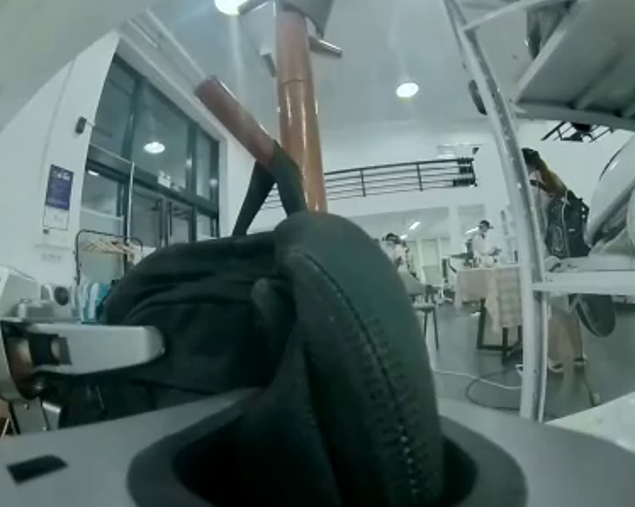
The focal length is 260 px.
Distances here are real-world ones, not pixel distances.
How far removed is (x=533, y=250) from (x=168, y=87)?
5.469 metres

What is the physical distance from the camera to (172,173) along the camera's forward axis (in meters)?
4.222

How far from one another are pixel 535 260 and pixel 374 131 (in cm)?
606.0

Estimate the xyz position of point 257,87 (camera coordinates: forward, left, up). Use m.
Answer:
(4.475, 1.184, 3.261)

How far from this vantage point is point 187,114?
4.599 meters

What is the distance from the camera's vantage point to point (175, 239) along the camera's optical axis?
4238 mm

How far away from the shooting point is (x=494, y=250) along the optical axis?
413.0cm

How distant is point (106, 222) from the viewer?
2.843m

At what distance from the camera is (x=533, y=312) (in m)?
0.416

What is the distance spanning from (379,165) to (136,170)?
4.837 m

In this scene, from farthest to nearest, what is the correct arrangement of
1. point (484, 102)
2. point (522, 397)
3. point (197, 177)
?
point (197, 177) > point (484, 102) > point (522, 397)

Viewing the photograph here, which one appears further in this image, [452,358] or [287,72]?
[452,358]

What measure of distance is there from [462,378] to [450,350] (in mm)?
634

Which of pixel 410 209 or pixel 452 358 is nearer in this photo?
pixel 452 358

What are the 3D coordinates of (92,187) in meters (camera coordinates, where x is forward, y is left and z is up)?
(2.626, 2.875, 0.871)

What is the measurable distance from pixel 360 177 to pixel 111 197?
16.320 feet

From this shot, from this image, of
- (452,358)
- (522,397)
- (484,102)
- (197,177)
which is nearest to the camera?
(522,397)

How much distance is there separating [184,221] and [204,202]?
817mm

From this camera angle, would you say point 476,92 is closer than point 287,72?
No

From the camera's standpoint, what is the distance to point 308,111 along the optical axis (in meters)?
0.173

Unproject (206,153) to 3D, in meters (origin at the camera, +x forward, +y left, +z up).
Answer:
(5.332, 2.501, 2.266)

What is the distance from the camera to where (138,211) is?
3.493 m

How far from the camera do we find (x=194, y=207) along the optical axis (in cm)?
487.0
